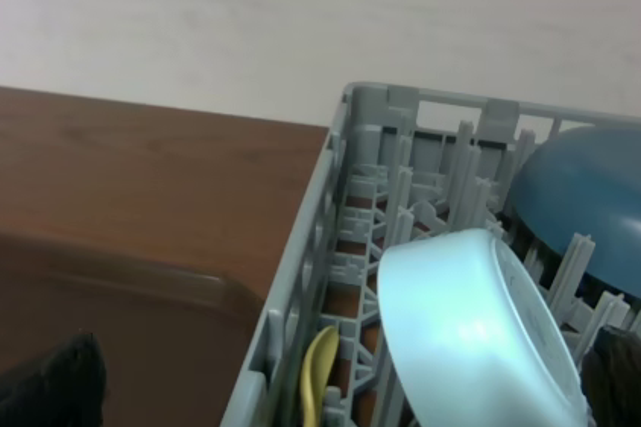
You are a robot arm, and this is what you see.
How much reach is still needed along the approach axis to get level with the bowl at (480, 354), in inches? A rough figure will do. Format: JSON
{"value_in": 3}
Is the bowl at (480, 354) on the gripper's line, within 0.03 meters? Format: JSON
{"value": false}
